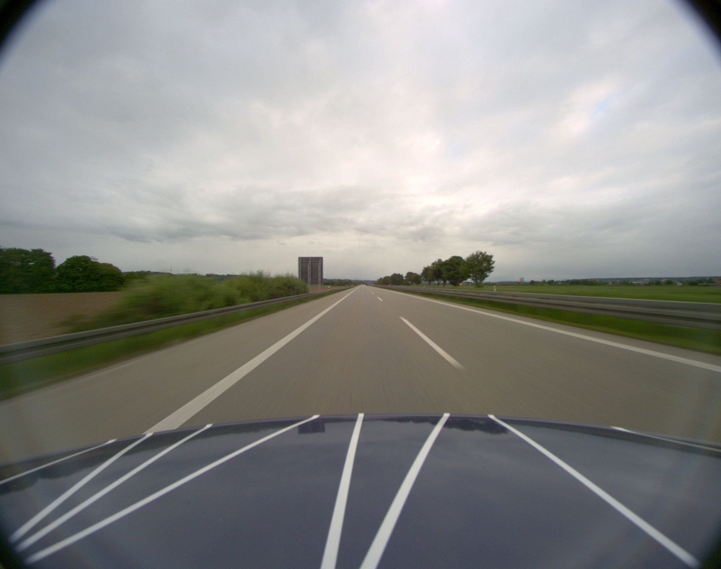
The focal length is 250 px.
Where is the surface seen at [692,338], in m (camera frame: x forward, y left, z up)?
(5.93, -7.74, -1.19)

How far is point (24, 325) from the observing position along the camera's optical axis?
2307 centimetres

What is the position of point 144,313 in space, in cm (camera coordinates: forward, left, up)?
(1184, 1017, -123)

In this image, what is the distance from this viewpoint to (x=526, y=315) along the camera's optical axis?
1078 cm

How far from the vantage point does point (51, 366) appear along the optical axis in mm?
5157

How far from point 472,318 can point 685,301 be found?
779 inches

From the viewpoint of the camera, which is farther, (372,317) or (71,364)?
(372,317)

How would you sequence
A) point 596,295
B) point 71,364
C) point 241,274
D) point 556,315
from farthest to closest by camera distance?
point 596,295 > point 241,274 > point 556,315 > point 71,364

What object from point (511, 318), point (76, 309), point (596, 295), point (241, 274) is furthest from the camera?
point (76, 309)

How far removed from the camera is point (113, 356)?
5670 mm

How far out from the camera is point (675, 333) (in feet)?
21.2

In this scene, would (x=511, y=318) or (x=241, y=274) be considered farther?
(x=241, y=274)

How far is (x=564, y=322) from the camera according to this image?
8.78m

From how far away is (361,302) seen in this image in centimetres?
2205

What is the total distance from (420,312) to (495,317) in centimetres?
371

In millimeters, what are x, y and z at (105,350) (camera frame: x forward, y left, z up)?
(6388, 6462, -1590)

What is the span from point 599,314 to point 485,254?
61.6m

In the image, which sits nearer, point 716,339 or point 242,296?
point 716,339

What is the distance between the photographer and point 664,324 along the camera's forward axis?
5934 mm

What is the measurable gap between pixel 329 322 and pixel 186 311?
25.0 feet

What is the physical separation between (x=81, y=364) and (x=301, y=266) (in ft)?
135

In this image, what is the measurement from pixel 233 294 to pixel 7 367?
13665mm

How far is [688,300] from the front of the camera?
18.0 meters
